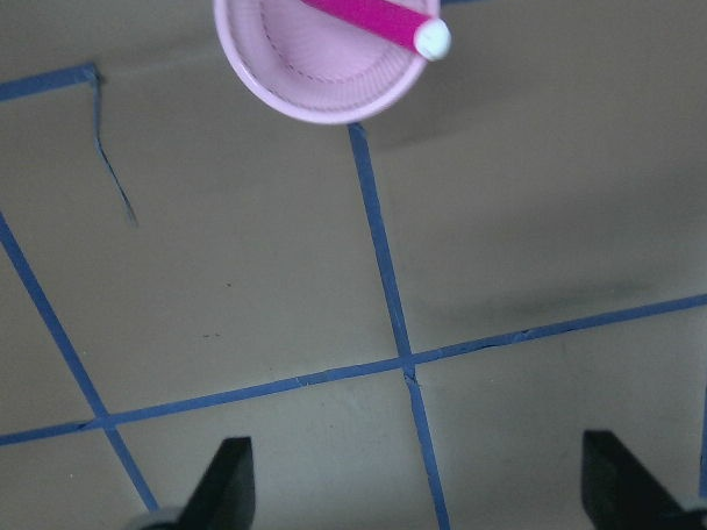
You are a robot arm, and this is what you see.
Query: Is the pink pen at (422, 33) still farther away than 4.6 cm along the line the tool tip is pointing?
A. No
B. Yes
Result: B
